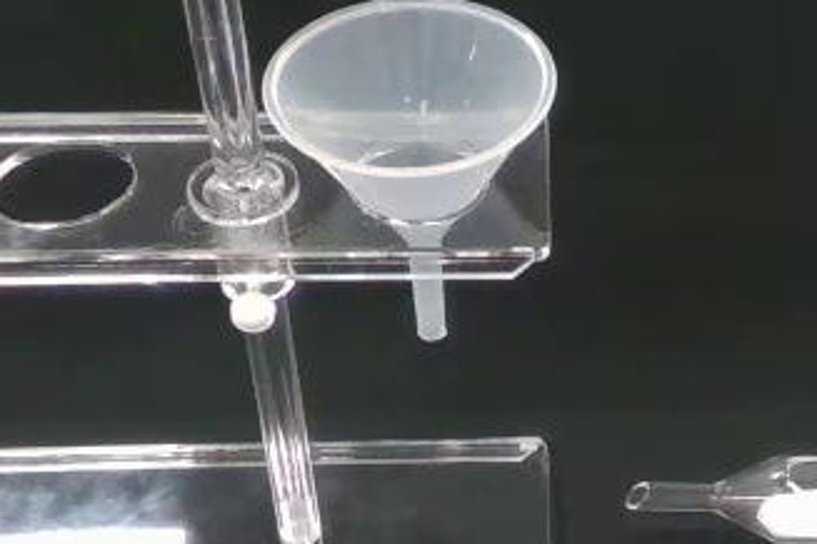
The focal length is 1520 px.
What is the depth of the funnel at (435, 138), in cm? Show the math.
Actual size ≈ 7.4 cm
Opposite edges: (351, 197), (550, 59)
Size in the image = √((550 − 351)² + (197 − 59)²) = 242 px
Depth = focal length × actual size ÷ size in the image = 1520 × 7.4 ÷ 242 = 46.5 cm
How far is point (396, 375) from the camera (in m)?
0.683
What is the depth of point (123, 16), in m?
0.906
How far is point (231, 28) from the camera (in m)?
0.453
